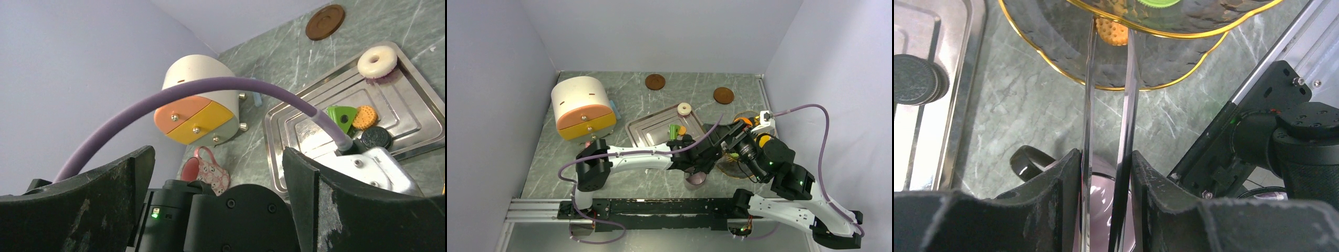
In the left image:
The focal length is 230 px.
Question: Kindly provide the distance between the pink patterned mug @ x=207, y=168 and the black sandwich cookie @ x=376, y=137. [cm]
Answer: 39.9

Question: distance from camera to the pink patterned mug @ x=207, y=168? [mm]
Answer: 626

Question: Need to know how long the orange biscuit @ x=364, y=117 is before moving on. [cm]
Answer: 5.1

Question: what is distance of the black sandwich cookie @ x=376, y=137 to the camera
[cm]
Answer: 41.0

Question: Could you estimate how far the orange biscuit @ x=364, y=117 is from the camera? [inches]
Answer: 17.3

